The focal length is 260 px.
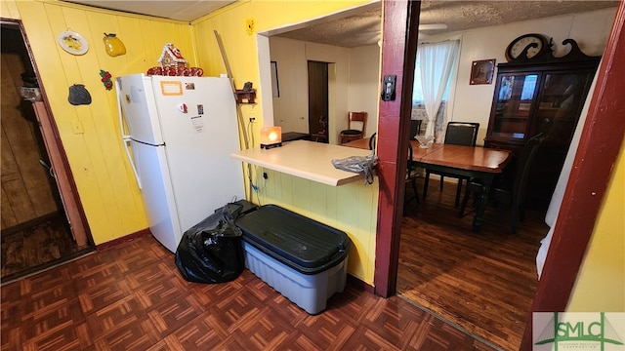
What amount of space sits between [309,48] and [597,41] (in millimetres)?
3397

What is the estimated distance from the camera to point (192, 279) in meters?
1.96

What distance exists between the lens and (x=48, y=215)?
9.61 ft

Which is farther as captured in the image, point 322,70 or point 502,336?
point 322,70

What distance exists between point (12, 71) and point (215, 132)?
6.89ft

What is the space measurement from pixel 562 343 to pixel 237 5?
266cm

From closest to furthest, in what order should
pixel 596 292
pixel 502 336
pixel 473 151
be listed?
pixel 596 292, pixel 502 336, pixel 473 151

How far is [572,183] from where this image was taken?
855 millimetres

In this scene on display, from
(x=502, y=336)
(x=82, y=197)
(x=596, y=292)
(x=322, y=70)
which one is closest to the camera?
(x=596, y=292)

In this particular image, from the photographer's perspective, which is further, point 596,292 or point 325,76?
point 325,76

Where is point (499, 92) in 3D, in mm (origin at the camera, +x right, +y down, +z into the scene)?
(2251, -1005, 3160)

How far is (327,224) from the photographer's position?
1937 mm

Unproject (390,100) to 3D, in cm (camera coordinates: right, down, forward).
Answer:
(42, -40, 140)

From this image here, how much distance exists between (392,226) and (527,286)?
117 centimetres

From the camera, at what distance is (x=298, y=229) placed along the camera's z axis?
186 cm

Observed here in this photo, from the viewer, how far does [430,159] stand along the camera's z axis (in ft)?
8.22

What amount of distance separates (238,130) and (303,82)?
2210 millimetres

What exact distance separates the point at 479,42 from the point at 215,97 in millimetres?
3352

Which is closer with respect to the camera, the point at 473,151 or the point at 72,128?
the point at 72,128

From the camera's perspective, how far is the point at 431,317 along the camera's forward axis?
63.9 inches

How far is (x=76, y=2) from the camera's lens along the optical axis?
6.37 feet

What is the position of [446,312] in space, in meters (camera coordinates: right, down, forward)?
(0.84, 0.86, 1.65)

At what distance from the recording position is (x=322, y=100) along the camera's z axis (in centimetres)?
483
